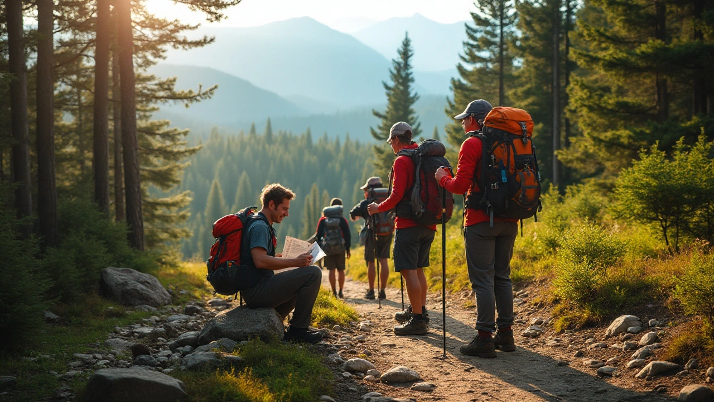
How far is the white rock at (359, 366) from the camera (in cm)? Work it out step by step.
Opposite edges: (342, 366), (374, 365)
True size ≈ 33.4 cm
Size in pixels = sqrt((374 - 342)^2 + (366 - 365)^2) = 32 px
Focal length ≈ 500 px
Depth = focal length * true size / size in pixels = 500 * 33.4 / 32 = 521.9 cm
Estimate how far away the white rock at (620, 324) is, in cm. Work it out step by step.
Opposite edges: (604, 333), (639, 319)
True size ≈ 41.6 cm
Size in pixels = sqrt((639 - 604)^2 + (333 - 319)^2) = 38 px
Depth = focal length * true size / size in pixels = 500 * 41.6 / 38 = 547.4 cm
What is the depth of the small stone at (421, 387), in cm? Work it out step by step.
Opposite edges: (411, 385), (435, 387)
True size ≈ 22.5 cm
Size in pixels = sqrt((435 - 411)^2 + (387 - 385)^2) = 24 px
Depth = focal length * true size / size in pixels = 500 * 22.5 / 24 = 468.8 cm
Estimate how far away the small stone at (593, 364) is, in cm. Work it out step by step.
Opposite edges: (582, 362), (604, 364)
True size ≈ 22.1 cm
Size in pixels = sqrt((604 - 582)^2 + (364 - 362)^2) = 22 px
Depth = focal length * true size / size in pixels = 500 * 22.1 / 22 = 502.3 cm
